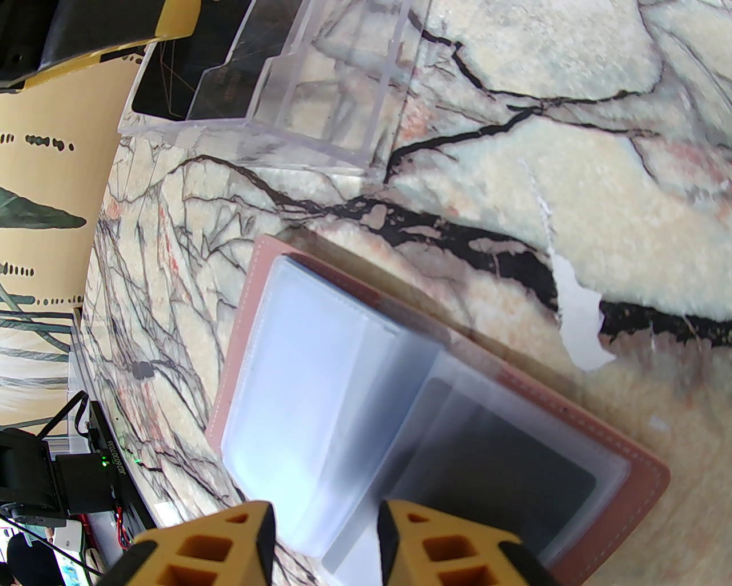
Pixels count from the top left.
Query: Tell me how far it is between the card holder at pixel x=246, y=320 and the dark card at pixel x=503, y=480. A rough figure will do.
Result: I get 11 centimetres.
Query: How far from the camera would you say the point at x=114, y=18 is? A rough figure will do.
Result: Around 7 centimetres.
Query: Between the point at x=529, y=495 and the point at x=55, y=268, how far is it? A rough figure will do.
Result: ~60 centimetres
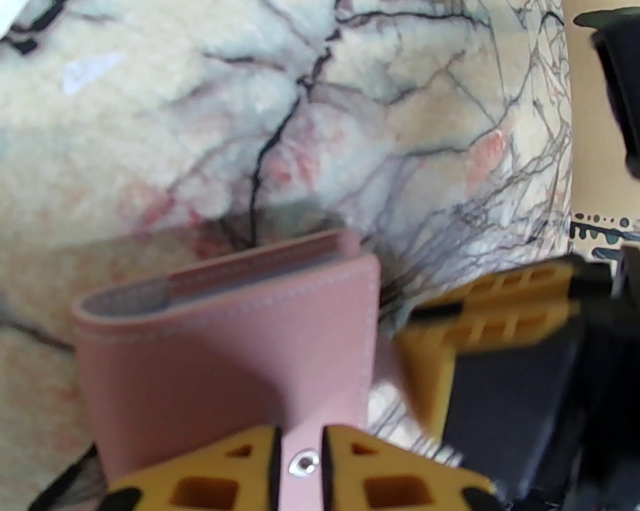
Query: Tell me how far it is between the point at x=626, y=137 and the card holder at pixel x=226, y=351. A rough figure will do.
Result: I get 11 centimetres.
Query: How far from the camera would you say the card holder at pixel x=226, y=351 is? A rough figure will do.
Result: Around 8 centimetres.
Query: Between the point at x=608, y=16 and the point at x=568, y=358, how far is it? A rough figure will do.
Result: ~49 centimetres
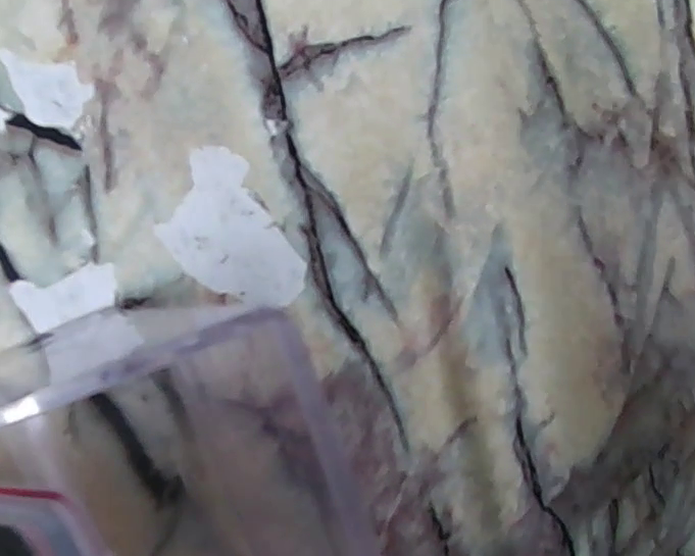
Query: Tell me how far it is between the point at x=309, y=384 and the point at x=210, y=224. A rough figure will do.
Result: I get 4 centimetres.
Query: How far from the camera would you say the point at x=210, y=224 is? A rough figure will do.
Result: Around 14 centimetres.
Query: Between the point at x=110, y=339 and the point at x=591, y=431, how far is it? A rough figure will do.
Result: ~12 centimetres
